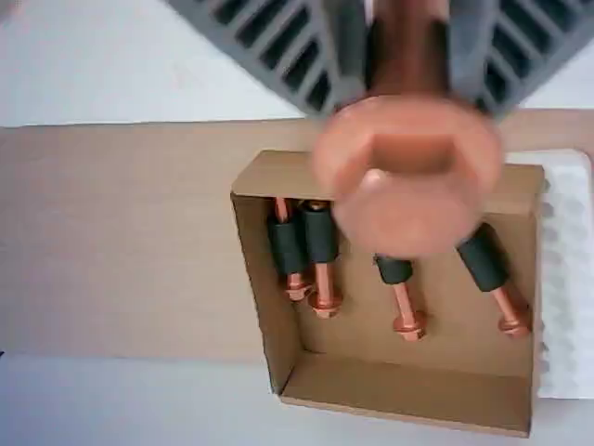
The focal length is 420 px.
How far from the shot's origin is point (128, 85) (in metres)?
0.447

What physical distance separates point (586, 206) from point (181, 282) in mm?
359

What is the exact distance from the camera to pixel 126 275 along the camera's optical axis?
437mm

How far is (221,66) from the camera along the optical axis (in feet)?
1.380

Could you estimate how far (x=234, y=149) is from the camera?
1.358 ft

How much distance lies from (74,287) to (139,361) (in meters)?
0.105

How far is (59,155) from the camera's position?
1.472 feet

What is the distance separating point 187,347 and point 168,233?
117 mm

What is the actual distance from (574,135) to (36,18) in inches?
21.38

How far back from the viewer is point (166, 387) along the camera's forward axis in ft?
1.406

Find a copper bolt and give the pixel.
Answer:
(408, 177)

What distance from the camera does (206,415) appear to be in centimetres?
41.9

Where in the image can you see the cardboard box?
(399, 395)

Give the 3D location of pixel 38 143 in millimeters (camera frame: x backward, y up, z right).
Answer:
(-453, 79, -265)

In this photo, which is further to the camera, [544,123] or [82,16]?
[82,16]

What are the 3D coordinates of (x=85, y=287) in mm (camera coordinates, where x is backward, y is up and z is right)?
(-447, -74, -212)

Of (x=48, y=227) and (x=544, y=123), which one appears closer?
(x=544, y=123)

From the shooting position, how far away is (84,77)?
1.499 ft
